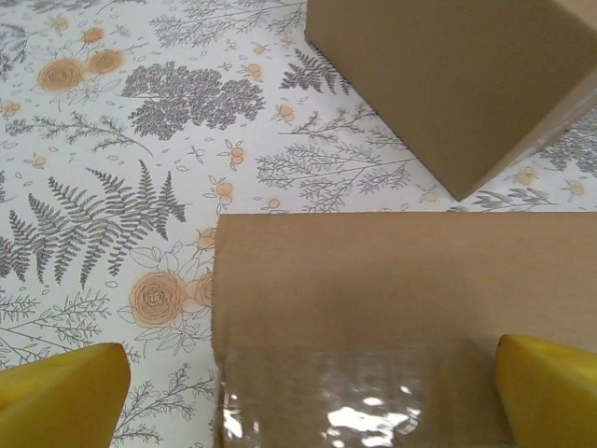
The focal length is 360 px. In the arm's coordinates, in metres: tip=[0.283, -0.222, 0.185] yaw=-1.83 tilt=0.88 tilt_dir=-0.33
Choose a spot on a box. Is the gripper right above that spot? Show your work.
Box: pixel (476, 81)
Going straight down, the gripper lands at: (307, 359)
Error right in the picture ≈ 0.114 m
Error up in the picture ≈ 0.166 m
Picture right, in the arm's axes = (cos(yaw), sin(yaw)) = (cos(-1.83), sin(-1.83)) = (-0.256, -0.967)
Picture up, in the arm's axes = (-sin(yaw), cos(yaw)) = (0.967, -0.256)
Move = error right × picture right + error up × picture up = 0.114 × (-0.256, -0.967) + 0.166 × (0.967, -0.256) = (0.131, -0.153) m
Target = tip + move = (0.283, -0.222) + (0.131, -0.153) = (0.414, -0.375) m
Length of the move = √(0.131² + (-0.153)²) = 0.201 m
Lined up (within 0.02 m)? 0.201 ≥ 0.02, so no
